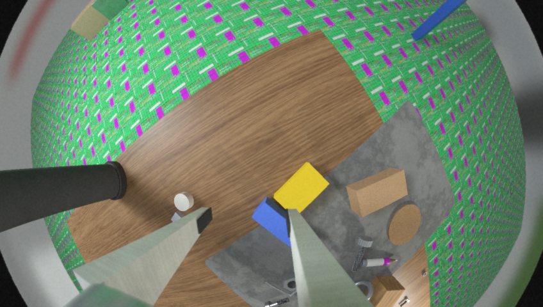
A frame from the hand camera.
* **planar gripper move to the surface at 230,272 (meters; use signs: + is right and down):** (-0.062, 0.188)
* **the block at 272,219 height off gripper centerline, wrist view (meters; count down as positive):** 0.048
* **the bolt at 276,303 relative to gripper (meters; count right and down and forward as positive):** (0.029, 0.255, 0.110)
* **the block at 272,219 lateral offset from jaws (meters; positive means right):** 0.020
